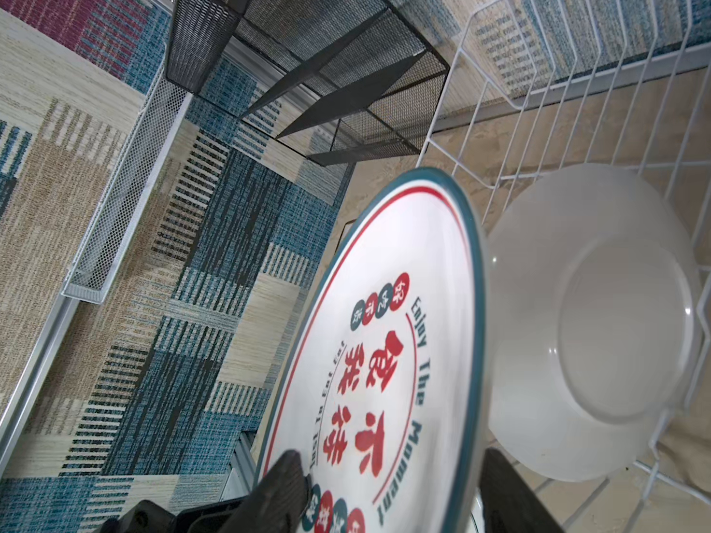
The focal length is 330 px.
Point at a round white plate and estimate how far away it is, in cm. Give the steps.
Location: (597, 238)
Edges: (594, 165), (595, 476)
Span in the image = sqrt((595 - 594)**2 + (476 - 165)**2) = 311 px
Physical span ~ 18.2 cm
Distance = focal length * physical span / span in the image = 330 * 18.2 / 311 = 19.3 cm
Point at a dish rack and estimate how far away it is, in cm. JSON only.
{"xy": [543, 55], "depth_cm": 40.7}
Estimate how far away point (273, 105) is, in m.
0.718
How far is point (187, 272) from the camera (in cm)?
67.7
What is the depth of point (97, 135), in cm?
56.4
